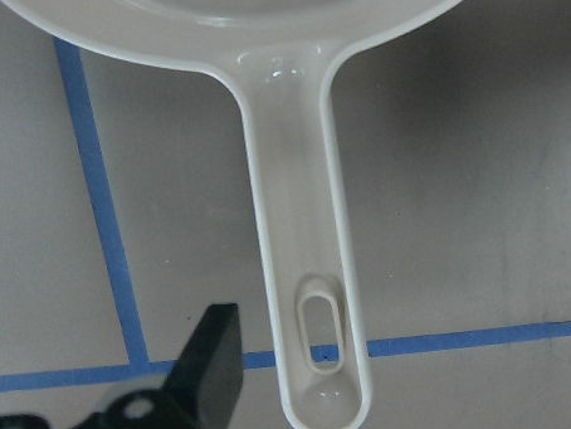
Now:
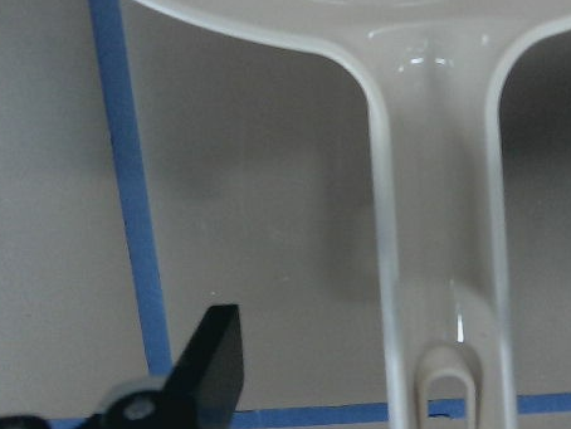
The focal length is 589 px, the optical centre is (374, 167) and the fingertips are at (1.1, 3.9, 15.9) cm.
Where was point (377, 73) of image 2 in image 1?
[245, 85]
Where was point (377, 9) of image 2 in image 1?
[250, 37]
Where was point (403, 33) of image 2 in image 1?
[262, 53]
